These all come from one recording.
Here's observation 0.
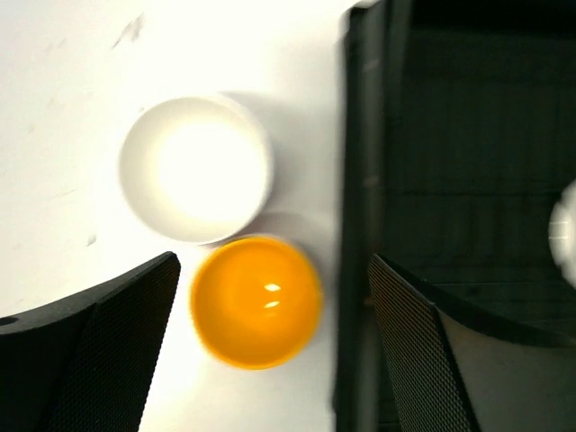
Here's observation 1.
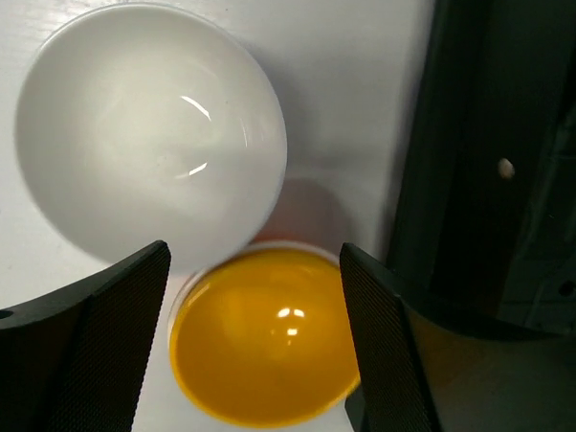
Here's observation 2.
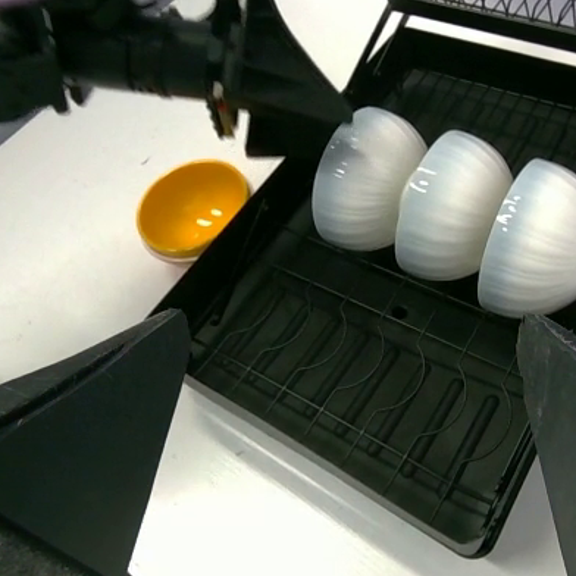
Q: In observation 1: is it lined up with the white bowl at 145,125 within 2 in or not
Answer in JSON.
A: {"estimate": false}
